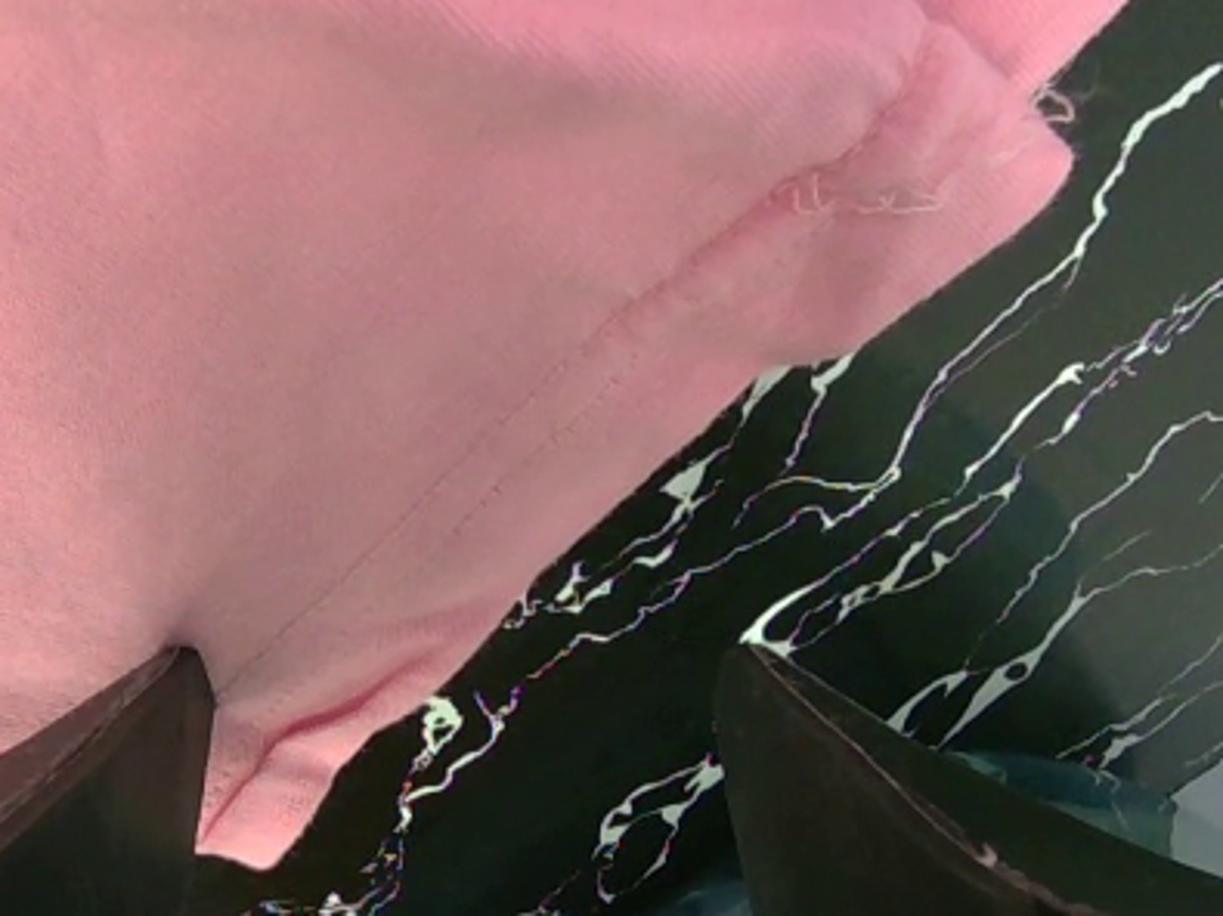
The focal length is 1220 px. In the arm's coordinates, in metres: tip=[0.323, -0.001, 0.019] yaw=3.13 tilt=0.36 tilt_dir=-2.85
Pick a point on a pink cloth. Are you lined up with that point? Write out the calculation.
Pink cloth: at (75, 215)
Spot straight below the gripper: (427, 617)
Offset right in the picture ≈ -0.030 m
Offset up in the picture ≈ 0.063 m
Picture right, in the arm's axes = (cos(yaw), sin(yaw)) = (cos(3.13), sin(3.13)) = (-1.000, 0.012)
Picture up, in the arm's axes = (-sin(yaw), cos(yaw)) = (-0.012, -1.000)
Move = offset right · picture right + offset up · picture up = -0.030 · (-1.000, 0.012) + 0.063 · (-0.012, -1.000) = (0.029, -0.063) m
Target = tip + move = (0.323, -0.001) + (0.029, -0.063) = (0.352, -0.064) m
Distance to move = √(0.029² + (-0.063)²) = 0.069 m
Lined up (within 0.02 m)? 0.069 ≥ 0.02, so no
